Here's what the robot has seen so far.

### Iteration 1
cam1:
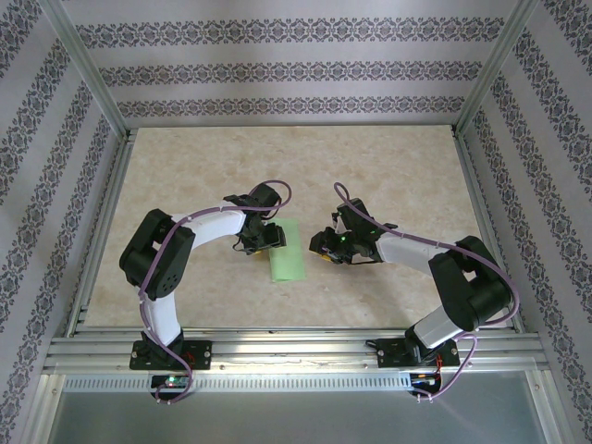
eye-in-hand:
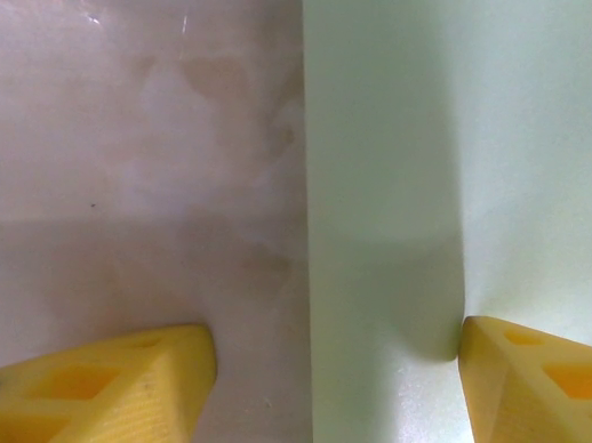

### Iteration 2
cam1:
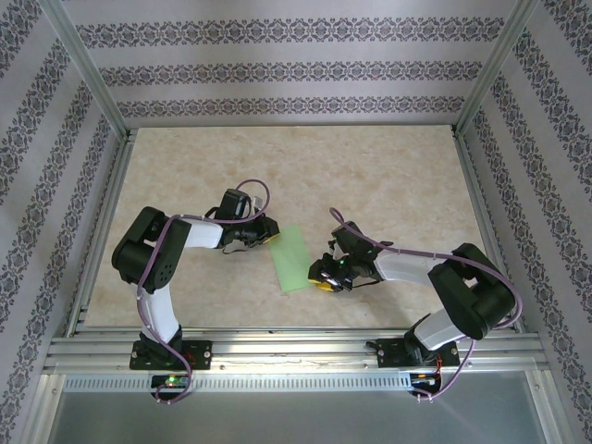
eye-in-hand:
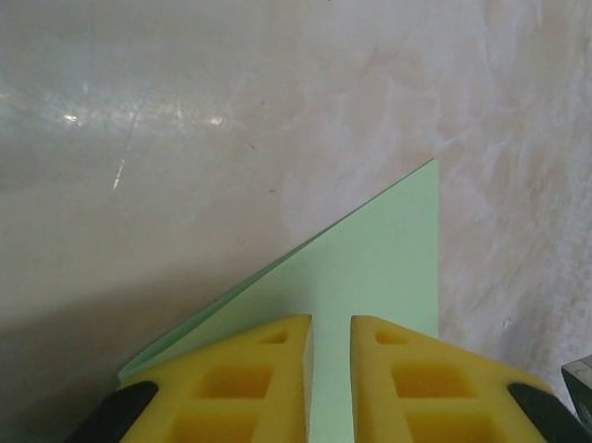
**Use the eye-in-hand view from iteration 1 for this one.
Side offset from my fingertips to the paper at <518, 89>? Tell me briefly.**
Something like 3.4cm right.

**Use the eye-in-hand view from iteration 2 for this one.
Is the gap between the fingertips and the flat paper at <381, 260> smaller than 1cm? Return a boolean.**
false

